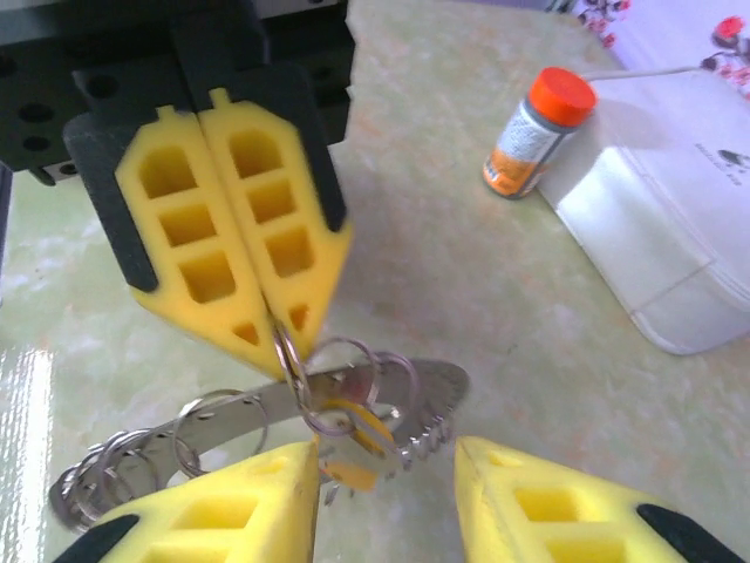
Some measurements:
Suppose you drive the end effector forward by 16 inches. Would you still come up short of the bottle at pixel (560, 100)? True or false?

False.

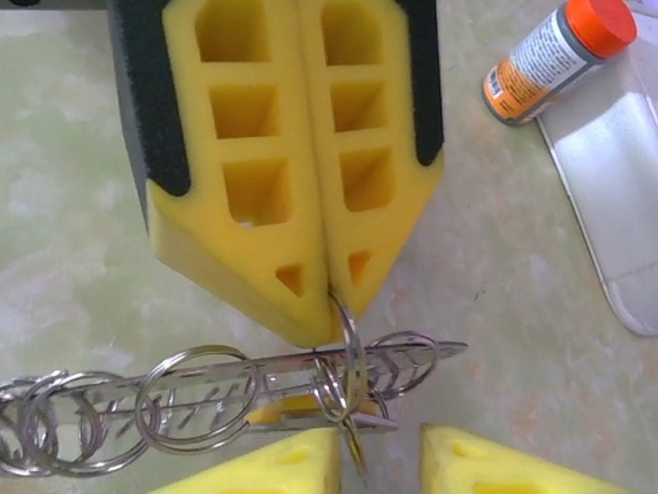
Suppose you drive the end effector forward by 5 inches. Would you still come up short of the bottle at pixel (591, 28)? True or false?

True.

